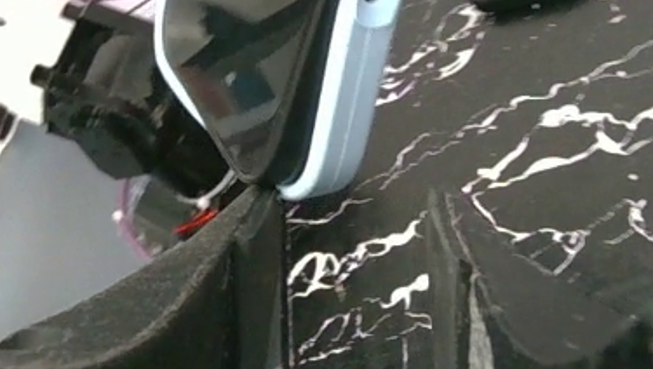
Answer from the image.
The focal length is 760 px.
the surface at 512,152 vs the surface at 107,20, which is further away
Reply in plain English.
Probably the surface at 107,20.
Give me the depth of the surface at 159,355. (in millimetres) Reply in plain English.
Somewhere near 78 millimetres.
Which has the larger depth value, the surface at 531,84 or the surface at 37,192? Reply in plain English.
The surface at 37,192 lies farther out.
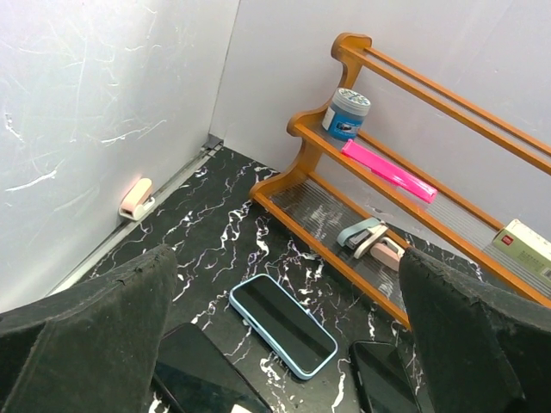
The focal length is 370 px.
the surface at 325,274 vs the surface at 103,263, which is further away
Reply in plain English.
Probably the surface at 325,274.
Give me the depth of the surface at 256,17. (in millimetres) Reply in plain English.
Somewhere near 675 millimetres.
Which has the larger depth value, the surface at 261,277 or the surface at 225,137? Reply in plain English.
The surface at 225,137 lies farther out.
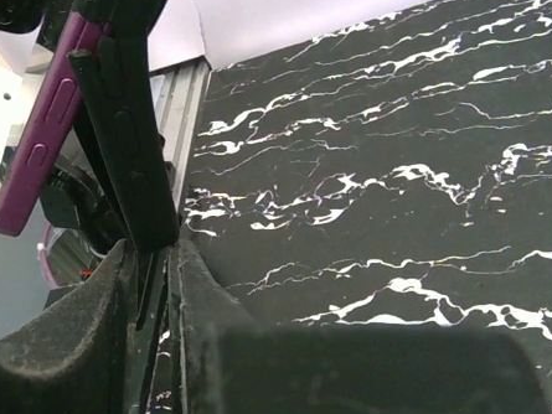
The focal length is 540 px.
the surface at 279,86 vs the surface at 104,79, which is further away
Reply in plain English.
Probably the surface at 279,86.
Give me the depth of the surface at 200,72. (in millimetres) Reply in plain English.
Somewhere near 675 millimetres.
Which has the larger depth value, the surface at 503,27 or the surface at 328,200? Reply in plain English.
The surface at 503,27 lies farther out.
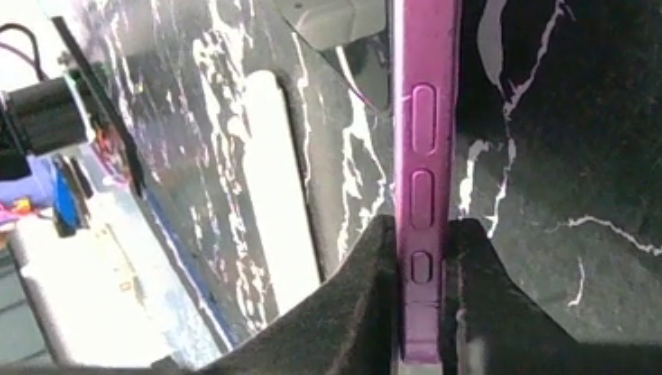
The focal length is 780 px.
the surface at 275,145 vs the surface at 507,307, which is further away
Reply in plain English.
Probably the surface at 275,145.
Give me the depth of the surface at 601,220. (in millimetres) Reply in plain English.
Somewhere near 144 millimetres.
Which has the larger depth value, the surface at 96,173 or the surface at 652,76? Reply in plain English.
The surface at 96,173 lies farther out.
